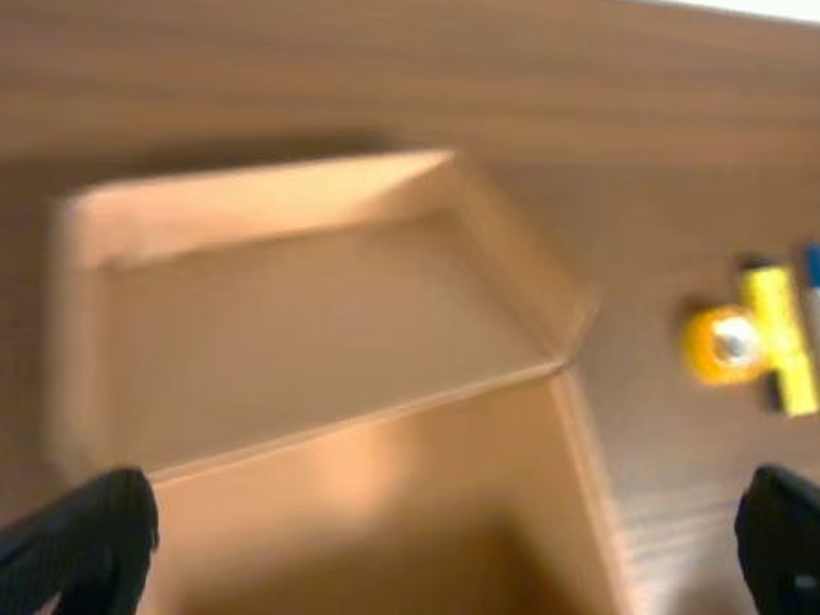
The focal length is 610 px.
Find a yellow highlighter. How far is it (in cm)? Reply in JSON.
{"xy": [766, 282], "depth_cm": 46.0}
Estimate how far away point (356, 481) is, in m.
0.33
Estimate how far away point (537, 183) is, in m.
0.42
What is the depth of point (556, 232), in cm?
41.8
